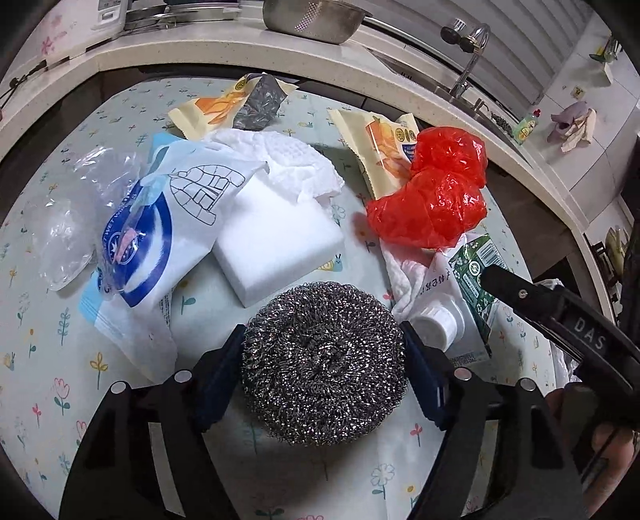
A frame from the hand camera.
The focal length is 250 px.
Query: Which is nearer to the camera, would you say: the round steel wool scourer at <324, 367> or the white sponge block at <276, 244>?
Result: round steel wool scourer
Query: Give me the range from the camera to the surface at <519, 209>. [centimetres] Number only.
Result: 57.0
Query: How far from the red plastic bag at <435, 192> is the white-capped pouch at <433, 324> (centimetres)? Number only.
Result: 8.3
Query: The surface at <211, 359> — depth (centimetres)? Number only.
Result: 8.2
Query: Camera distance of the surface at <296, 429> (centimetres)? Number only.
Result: 7.9
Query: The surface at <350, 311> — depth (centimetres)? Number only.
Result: 10.6
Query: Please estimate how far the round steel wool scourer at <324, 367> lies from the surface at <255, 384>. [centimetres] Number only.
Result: 2.8
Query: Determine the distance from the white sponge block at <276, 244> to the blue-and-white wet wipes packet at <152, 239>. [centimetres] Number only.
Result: 6.4
